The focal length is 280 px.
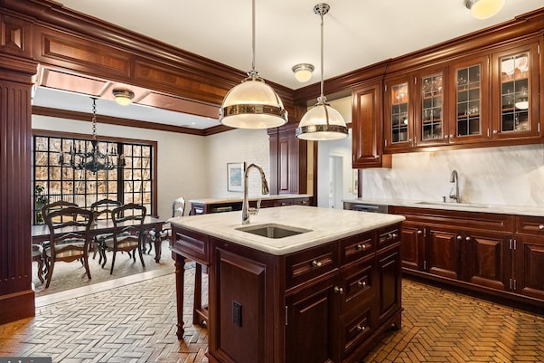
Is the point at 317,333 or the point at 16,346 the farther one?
the point at 16,346

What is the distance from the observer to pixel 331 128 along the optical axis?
93.5 inches

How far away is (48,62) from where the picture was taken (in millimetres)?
2612

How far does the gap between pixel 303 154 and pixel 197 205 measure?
217cm

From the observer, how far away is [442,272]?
3040mm

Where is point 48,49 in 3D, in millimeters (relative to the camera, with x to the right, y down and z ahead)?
(-2051, -1209, 2612)

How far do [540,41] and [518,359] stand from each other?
9.35ft

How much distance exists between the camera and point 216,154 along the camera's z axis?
7847mm

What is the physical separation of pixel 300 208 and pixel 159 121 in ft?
17.7

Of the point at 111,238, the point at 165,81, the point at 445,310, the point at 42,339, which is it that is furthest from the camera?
the point at 111,238

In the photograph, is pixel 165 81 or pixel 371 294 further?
pixel 165 81

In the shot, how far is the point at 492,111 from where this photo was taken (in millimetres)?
2892

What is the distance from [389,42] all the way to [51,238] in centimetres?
468

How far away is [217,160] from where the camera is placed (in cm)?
781

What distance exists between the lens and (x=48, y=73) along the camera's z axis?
2.86 meters

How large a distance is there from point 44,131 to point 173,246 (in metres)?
5.41

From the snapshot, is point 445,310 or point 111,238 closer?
point 445,310

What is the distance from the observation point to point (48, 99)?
5114 millimetres

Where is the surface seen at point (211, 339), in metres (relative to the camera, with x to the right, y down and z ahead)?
(-0.38, 1.00, 1.75)

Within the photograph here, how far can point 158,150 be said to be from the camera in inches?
286

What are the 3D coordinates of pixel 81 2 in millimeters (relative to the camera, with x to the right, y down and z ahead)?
(-1676, -1576, 2507)

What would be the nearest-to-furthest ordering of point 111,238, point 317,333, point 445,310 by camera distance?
point 317,333 < point 445,310 < point 111,238

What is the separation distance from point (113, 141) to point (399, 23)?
628cm
